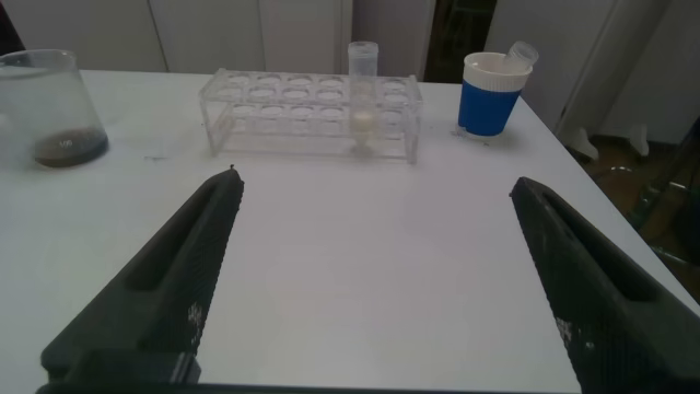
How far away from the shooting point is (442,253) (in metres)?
0.308

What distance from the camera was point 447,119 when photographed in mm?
498

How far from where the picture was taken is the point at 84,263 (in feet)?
0.947

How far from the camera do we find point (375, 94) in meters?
0.401

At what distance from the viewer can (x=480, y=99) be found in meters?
0.421

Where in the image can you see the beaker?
(49,111)

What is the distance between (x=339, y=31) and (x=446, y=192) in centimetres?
82.8

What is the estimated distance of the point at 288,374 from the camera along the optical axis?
0.226 m

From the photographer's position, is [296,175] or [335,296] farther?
[296,175]

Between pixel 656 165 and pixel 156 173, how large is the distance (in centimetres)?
214.2

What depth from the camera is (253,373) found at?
227mm

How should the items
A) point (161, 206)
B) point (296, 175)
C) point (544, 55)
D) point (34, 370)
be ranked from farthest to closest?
point (544, 55) → point (296, 175) → point (161, 206) → point (34, 370)

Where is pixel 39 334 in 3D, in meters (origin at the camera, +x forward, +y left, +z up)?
(0.240, 0.211, -0.091)

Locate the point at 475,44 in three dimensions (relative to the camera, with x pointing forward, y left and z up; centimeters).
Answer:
(273.1, -98.6, 121.1)

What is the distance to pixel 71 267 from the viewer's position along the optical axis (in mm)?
285

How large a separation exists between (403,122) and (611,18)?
1.386 m

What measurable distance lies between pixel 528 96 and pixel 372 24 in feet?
2.629

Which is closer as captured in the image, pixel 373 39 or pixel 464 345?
pixel 464 345
